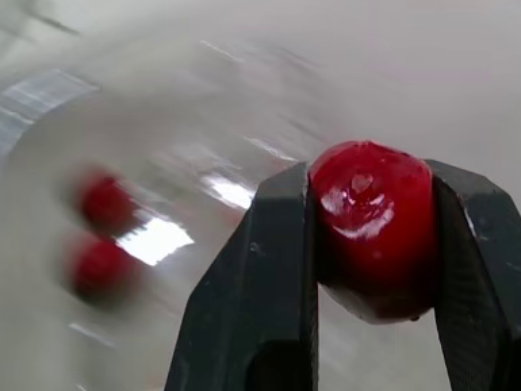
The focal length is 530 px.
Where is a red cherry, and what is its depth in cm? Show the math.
Pixel: (378, 248)
Endpoints: (368, 142), (383, 321)
Apparent span = sqrt((383 - 368)^2 + (321 - 142)^2) = 180 px
Physical span ≈ 2.8 cm
Distance from the camera = focal length * physical span / apparent span = 530 * 2.8 / 180 = 8.2 cm
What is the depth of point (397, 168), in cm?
8.2
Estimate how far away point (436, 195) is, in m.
0.083
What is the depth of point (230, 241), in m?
0.070
